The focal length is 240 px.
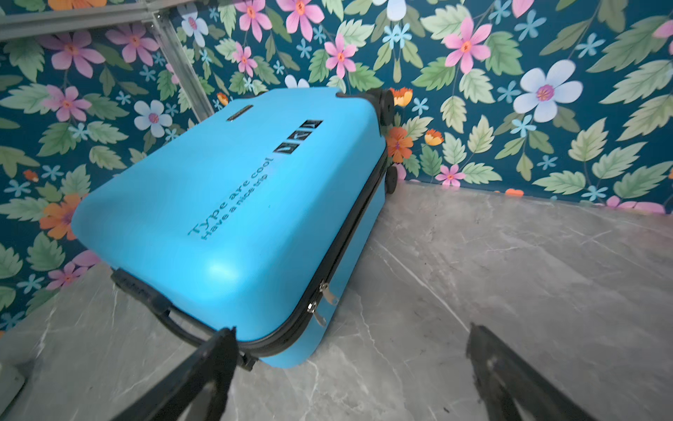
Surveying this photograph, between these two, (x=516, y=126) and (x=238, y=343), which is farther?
(x=516, y=126)

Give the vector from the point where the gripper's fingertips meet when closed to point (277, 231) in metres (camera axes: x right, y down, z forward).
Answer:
(-0.064, -0.027, 0.112)

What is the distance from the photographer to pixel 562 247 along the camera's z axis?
381 millimetres

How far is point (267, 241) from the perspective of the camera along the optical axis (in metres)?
0.20

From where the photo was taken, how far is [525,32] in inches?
14.19

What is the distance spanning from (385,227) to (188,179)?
328mm

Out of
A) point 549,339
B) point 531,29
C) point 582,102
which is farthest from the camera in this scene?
point 582,102

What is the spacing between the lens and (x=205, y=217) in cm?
21.5

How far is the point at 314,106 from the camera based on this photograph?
0.36 m

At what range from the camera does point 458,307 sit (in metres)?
0.34

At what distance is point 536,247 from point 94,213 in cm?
60.1

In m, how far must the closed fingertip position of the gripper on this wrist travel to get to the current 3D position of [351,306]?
0.28

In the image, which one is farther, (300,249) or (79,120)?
(79,120)

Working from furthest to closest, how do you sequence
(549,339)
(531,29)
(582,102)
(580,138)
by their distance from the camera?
(580,138)
(582,102)
(531,29)
(549,339)

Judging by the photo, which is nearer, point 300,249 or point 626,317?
point 300,249

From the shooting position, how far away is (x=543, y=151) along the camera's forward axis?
441 millimetres

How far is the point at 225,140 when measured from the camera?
320 mm

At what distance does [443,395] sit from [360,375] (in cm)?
9.7

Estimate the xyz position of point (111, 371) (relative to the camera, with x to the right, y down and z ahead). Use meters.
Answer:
(-0.348, 0.227, 0.341)

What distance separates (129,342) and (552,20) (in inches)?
30.71

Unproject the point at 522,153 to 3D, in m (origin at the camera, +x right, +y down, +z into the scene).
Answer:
(0.329, -0.089, 0.458)

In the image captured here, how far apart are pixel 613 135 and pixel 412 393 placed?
19.23 inches

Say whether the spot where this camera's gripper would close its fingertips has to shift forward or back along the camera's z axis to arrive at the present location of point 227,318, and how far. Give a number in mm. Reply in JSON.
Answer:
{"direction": "forward", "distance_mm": 99}

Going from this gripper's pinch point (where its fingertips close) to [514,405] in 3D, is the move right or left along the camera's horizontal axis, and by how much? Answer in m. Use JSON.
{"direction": "right", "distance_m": 0.050}

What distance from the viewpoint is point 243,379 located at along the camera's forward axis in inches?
12.13

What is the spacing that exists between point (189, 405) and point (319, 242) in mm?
189

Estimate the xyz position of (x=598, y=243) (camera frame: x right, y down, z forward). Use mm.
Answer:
(392, 61, 376)
